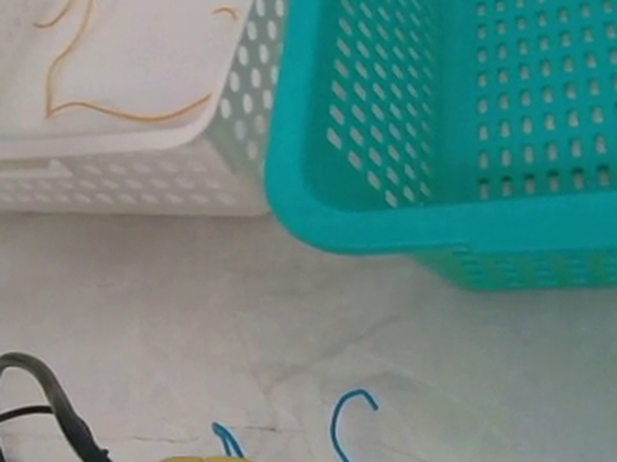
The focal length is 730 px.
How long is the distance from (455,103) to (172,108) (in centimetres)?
16.3

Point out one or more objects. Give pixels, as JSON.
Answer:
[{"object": "black cable", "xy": [60, 410]}]

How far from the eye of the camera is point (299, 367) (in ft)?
1.02

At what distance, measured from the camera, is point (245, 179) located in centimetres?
32.8

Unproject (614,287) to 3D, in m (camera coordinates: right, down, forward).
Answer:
(0.110, 0.021, 0.286)

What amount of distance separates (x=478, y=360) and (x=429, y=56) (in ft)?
0.47

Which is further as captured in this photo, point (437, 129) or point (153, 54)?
point (153, 54)

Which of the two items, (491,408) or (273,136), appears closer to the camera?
(273,136)

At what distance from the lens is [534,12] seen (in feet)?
1.18

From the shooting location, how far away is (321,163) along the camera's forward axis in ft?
0.79

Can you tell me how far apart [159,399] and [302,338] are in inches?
2.82

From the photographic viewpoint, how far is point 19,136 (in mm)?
459

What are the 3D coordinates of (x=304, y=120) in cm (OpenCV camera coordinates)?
(-0.2, -3.6, 23.7)

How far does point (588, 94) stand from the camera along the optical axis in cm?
32.7

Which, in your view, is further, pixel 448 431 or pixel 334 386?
pixel 334 386

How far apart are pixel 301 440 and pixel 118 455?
3.39 inches

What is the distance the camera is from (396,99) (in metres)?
0.30

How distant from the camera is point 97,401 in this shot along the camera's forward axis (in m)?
0.34
